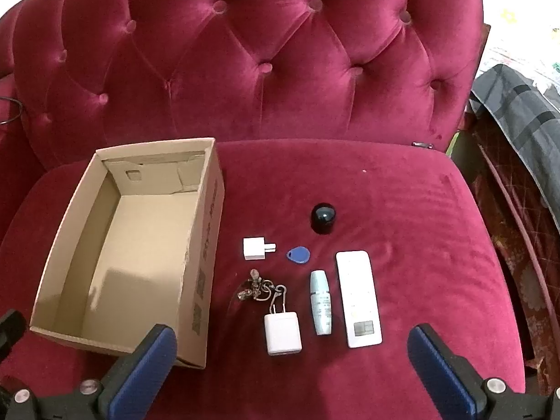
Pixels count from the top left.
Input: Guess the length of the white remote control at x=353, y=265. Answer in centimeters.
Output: 13.4 cm
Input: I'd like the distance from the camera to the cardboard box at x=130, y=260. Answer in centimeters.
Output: 39.4 cm
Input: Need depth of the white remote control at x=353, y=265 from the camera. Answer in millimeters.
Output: 392 mm
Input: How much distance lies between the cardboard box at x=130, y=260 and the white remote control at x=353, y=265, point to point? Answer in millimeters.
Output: 344 mm
